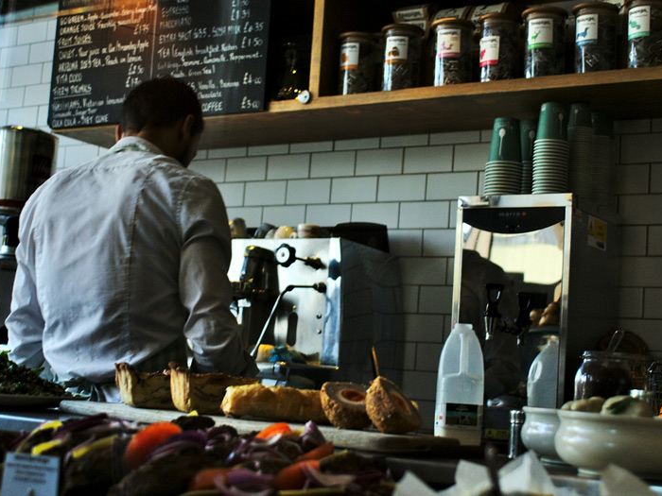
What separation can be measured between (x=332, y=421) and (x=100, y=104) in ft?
9.88

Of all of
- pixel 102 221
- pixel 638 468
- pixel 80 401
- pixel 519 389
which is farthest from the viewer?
pixel 519 389

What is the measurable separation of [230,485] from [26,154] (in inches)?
153

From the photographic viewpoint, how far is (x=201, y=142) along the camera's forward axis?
13.8ft

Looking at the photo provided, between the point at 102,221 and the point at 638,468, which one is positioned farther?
the point at 102,221

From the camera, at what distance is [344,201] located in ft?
12.9

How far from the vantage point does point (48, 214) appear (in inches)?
87.4

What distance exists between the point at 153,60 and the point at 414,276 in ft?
4.76

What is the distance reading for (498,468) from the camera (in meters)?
1.09

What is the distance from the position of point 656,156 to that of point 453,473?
2.55m

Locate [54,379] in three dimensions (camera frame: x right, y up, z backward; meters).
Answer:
(-0.68, -0.32, -2.27)

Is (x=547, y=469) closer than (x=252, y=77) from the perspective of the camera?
Yes

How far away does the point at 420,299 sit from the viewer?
12.0 feet

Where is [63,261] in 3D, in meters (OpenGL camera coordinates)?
(-0.63, -0.03, -2.17)

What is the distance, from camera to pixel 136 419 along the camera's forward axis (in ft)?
4.66

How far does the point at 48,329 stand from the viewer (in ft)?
7.14

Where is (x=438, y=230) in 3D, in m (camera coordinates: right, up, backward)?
(0.42, 0.07, -3.69)

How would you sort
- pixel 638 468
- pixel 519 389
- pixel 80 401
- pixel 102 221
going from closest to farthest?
pixel 638 468 → pixel 80 401 → pixel 102 221 → pixel 519 389

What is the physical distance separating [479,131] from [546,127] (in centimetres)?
54

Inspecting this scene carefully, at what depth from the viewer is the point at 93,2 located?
5.15 feet

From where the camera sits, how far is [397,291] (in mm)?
3664

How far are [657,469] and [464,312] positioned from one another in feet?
6.96

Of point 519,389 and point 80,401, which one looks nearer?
point 80,401
